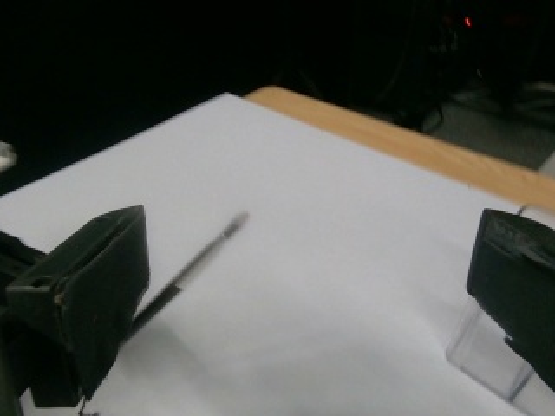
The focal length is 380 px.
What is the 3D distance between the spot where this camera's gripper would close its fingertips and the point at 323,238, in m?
0.248

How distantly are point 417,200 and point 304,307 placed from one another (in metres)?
0.173

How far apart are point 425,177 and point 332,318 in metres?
0.208

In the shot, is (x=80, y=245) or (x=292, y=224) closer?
(x=80, y=245)

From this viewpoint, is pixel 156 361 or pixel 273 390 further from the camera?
pixel 156 361

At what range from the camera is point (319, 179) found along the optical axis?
427mm

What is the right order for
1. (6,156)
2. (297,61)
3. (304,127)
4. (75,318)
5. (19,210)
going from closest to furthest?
(75,318) < (6,156) < (19,210) < (304,127) < (297,61)

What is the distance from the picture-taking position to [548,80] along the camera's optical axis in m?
1.919

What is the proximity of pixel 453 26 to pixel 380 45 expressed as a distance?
535 millimetres

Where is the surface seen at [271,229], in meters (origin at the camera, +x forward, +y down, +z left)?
(0.371, 0.021, 0.006)

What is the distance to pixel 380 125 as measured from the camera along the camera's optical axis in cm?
54.8

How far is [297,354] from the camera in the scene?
271 millimetres

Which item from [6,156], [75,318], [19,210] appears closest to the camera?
[75,318]

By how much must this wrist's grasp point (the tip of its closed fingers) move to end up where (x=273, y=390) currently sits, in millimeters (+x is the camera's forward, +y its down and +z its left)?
(140, 117, 9)

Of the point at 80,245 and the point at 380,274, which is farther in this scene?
the point at 380,274

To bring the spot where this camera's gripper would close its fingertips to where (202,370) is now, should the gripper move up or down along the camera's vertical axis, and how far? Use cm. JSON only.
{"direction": "down", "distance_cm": 10.9}

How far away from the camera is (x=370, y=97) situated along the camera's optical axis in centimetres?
172.1

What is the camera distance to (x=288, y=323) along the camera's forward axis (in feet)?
0.955

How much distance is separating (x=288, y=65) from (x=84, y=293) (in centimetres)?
157.4

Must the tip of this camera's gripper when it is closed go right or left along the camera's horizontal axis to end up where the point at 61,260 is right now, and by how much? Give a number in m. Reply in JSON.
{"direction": "left", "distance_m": 0.046}

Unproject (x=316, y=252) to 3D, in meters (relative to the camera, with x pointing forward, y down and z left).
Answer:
(0.345, 0.040, -0.035)

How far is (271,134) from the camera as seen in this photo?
511 mm

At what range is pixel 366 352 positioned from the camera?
0.269 meters

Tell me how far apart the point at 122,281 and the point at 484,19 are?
219.0cm

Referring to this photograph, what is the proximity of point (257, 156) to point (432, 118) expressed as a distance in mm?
1608

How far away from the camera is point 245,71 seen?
1329mm

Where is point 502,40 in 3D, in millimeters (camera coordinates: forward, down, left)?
(1808, -800, -1072)
